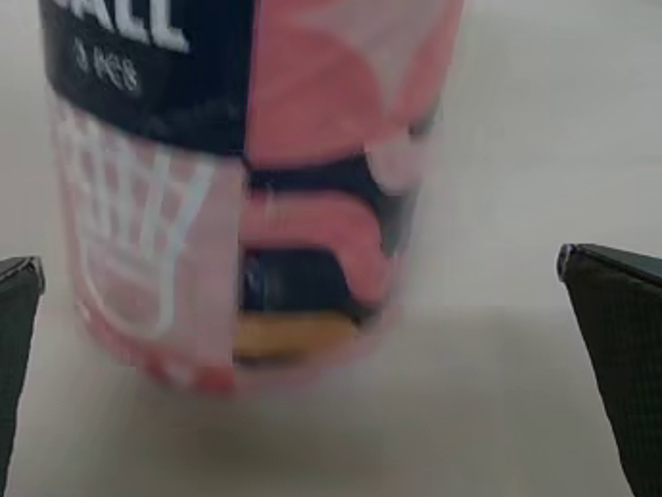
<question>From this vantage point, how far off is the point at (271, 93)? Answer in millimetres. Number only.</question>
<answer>94</answer>
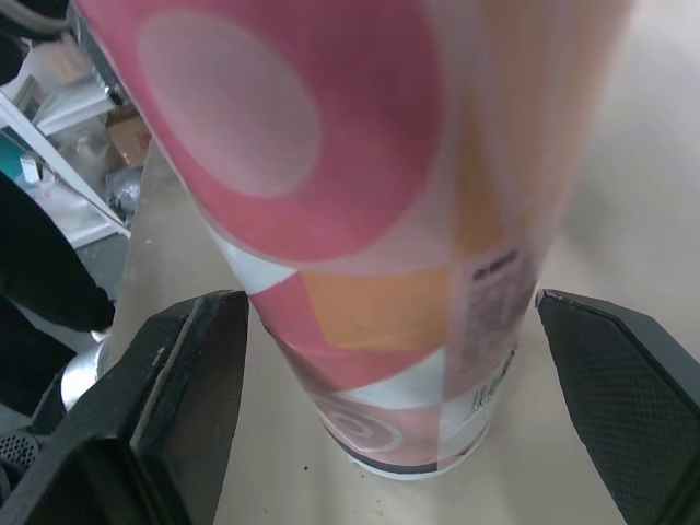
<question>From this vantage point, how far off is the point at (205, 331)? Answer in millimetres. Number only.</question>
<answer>70</answer>
